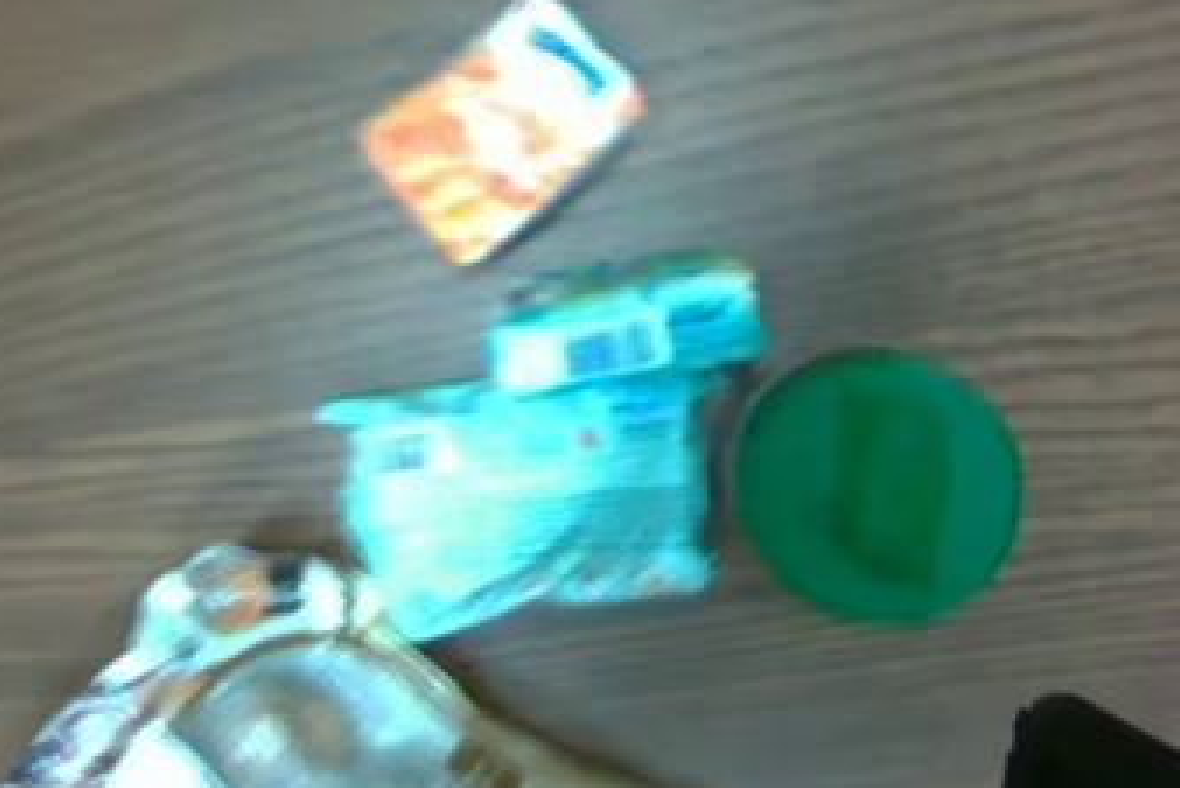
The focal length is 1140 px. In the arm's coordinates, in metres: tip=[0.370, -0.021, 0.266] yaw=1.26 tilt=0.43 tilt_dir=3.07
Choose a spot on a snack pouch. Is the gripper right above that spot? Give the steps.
Snack pouch: at (523, 499)
Where the gripper would land: (563, 443)
Error right in the image: about -0.013 m
Error up in the image: about -0.017 m
Image right, in the arm's axes = (cos(yaw), sin(yaw)) = (cos(1.26), sin(1.26)) = (0.306, 0.952)
Image up, in the arm's axes = (-sin(yaw), cos(yaw)) = (-0.952, 0.306)
Move = error right * image right + error up * image up = -0.013 * (0.306, 0.952) + (-0.017) * (-0.952, 0.306) = (0.012, -0.018) m
New position = tip + move = (0.370, -0.021) + (0.012, -0.018) = (0.382, -0.039) m
Distance to move = sqrt(0.012^2 + (-0.018)^2) = 0.022 m
Lined up (within 0.02 m)? 0.022 >= 0.02, so no
